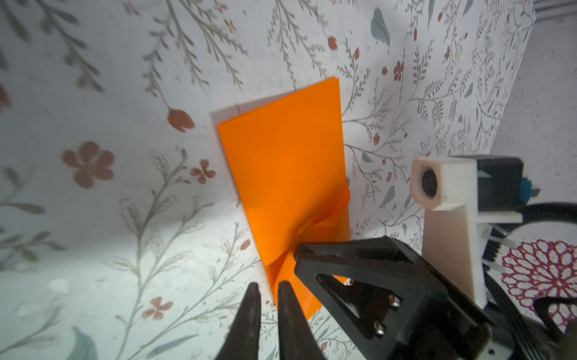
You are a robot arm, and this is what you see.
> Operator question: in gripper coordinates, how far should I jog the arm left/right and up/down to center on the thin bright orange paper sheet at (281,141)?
Right: 0.8 centimetres; up: 4.9 centimetres
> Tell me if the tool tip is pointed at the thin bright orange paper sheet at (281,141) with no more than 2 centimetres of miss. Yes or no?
No
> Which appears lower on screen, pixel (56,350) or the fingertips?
Pixel (56,350)
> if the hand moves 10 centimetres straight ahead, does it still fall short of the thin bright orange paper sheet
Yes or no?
No
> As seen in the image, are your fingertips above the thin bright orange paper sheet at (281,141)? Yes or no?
No
